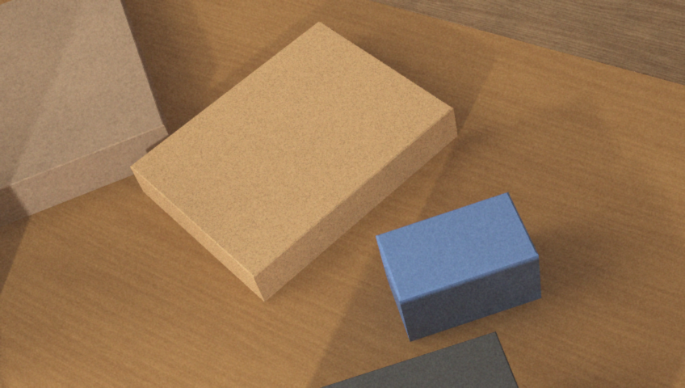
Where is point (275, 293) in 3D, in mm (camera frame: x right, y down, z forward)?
(-42, 62, 661)

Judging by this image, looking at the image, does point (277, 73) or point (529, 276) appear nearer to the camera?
point (529, 276)

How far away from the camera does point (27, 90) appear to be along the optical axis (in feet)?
2.507

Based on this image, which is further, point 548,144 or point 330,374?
point 548,144

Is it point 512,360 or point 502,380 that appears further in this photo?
point 512,360

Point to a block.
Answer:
(460,266)

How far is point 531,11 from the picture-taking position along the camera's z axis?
1931 millimetres

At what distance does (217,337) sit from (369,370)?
0.323 feet

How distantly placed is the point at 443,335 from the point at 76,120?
30.0 cm

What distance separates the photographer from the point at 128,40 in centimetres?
77.7

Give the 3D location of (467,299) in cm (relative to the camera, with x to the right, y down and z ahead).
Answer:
(7.1, 6.0, 60.4)

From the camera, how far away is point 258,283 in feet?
2.107

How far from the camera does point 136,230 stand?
0.712 metres

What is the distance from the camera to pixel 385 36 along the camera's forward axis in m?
0.781

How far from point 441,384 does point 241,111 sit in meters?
0.275

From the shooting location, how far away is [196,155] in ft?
2.308

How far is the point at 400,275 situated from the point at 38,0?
40.3cm

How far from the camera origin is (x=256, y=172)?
2.248 ft
